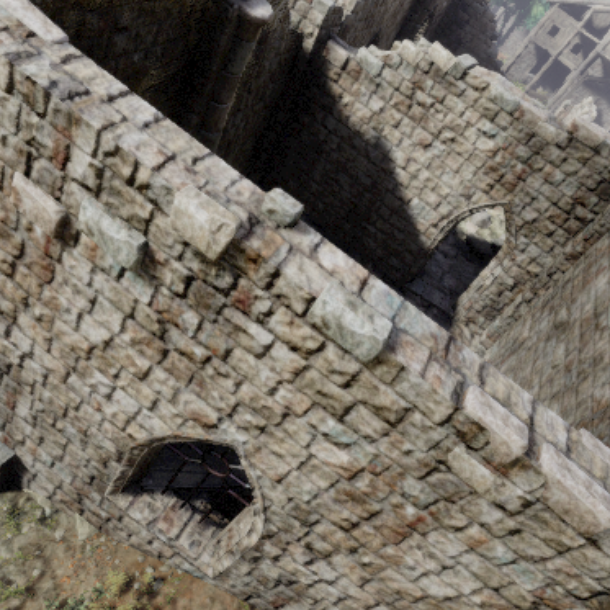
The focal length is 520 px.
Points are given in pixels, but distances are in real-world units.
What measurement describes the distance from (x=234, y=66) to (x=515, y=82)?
128 ft

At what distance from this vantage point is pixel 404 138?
13394 millimetres

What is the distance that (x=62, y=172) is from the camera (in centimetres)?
528

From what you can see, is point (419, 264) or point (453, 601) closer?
point (453, 601)

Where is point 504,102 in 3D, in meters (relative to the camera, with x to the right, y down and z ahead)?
(4.77, -4.86, 11.58)

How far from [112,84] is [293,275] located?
2666 millimetres

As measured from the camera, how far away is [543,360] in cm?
1131

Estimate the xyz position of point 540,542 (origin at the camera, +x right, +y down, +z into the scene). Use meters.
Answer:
(2.27, 2.24, 5.04)

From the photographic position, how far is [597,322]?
32.3 ft

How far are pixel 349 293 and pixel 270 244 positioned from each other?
0.84 metres

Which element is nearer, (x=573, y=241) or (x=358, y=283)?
(x=358, y=283)

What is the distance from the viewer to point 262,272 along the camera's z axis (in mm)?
4763

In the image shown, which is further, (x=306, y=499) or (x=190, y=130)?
(x=190, y=130)

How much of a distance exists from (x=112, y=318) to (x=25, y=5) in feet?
10.9

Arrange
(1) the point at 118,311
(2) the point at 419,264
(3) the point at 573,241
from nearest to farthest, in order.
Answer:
(1) the point at 118,311 → (3) the point at 573,241 → (2) the point at 419,264

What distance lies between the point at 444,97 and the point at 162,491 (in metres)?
10.4

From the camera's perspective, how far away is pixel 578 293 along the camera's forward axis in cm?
1151

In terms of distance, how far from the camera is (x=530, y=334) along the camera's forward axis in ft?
42.5

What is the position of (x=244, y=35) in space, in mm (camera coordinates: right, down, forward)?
(-1041, -4723, 8840)

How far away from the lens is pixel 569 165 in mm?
11812

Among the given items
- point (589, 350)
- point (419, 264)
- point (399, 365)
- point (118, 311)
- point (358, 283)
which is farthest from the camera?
point (419, 264)

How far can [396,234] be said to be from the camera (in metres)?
15.2

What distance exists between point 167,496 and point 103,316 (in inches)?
148
